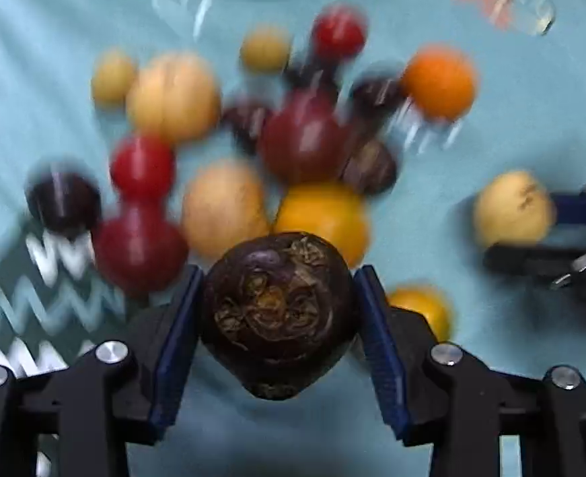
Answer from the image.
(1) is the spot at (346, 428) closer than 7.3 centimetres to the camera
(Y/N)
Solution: N
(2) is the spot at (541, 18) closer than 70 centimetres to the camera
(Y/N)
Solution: Y
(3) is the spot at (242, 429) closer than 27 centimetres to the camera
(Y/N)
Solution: Y
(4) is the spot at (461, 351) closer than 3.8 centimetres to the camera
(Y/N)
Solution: N
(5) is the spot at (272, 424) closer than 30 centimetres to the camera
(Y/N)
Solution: Y
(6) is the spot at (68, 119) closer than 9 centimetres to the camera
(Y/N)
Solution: N
